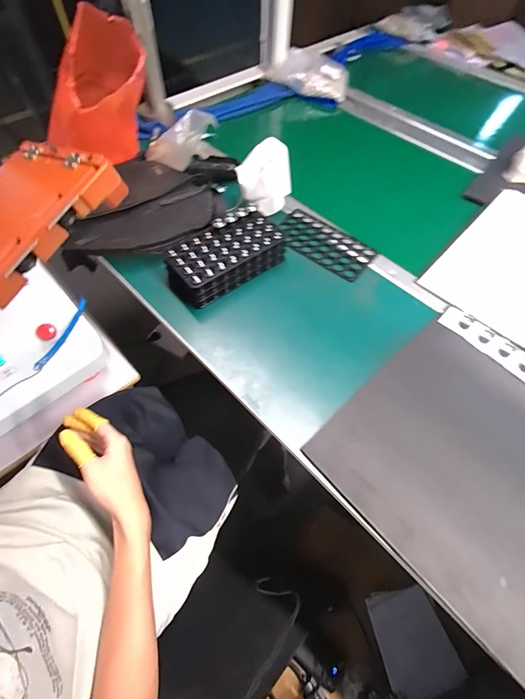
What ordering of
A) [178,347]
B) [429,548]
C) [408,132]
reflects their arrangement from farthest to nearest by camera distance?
[178,347]
[408,132]
[429,548]

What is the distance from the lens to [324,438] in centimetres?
42.3

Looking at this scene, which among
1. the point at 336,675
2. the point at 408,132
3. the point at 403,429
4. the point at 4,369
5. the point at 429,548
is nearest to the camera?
the point at 429,548

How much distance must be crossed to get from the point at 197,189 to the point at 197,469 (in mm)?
526

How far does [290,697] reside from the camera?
68.7 cm

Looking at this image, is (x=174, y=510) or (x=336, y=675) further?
(x=336, y=675)

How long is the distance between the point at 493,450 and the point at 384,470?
16.7 centimetres

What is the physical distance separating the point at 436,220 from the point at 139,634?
42.41 inches

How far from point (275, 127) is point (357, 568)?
1.243 meters

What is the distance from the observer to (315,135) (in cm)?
96.5

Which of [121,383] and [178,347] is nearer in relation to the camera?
[121,383]

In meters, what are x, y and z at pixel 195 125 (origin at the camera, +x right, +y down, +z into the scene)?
(-0.130, -0.434, 0.624)

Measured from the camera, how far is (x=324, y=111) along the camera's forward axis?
3.043 feet

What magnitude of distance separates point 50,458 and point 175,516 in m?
0.217

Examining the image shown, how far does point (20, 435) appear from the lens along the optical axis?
0.636m

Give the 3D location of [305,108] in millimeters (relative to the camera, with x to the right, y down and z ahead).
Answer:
(122, -699, 935)

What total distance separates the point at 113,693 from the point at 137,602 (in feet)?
0.262

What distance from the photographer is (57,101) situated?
486mm

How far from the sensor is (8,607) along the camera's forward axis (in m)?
0.298

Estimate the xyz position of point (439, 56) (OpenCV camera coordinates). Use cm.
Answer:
(60.8, -100.8, 111.1)

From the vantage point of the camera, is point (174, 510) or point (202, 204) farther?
point (202, 204)

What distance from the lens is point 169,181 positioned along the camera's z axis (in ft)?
2.105

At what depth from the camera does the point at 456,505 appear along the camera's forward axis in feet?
1.308
